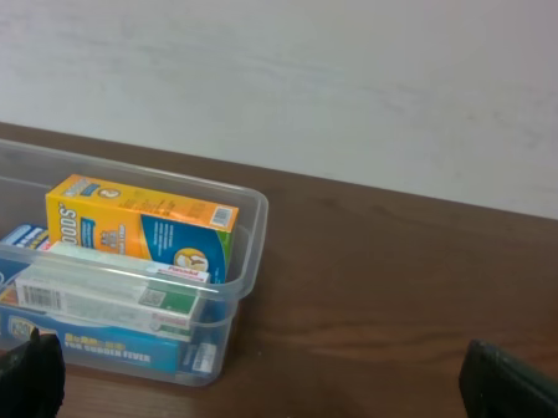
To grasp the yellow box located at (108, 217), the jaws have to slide left.
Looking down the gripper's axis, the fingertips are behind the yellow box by 203 mm.
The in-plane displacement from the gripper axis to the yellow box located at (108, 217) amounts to 115 mm to the left and 51 mm down.
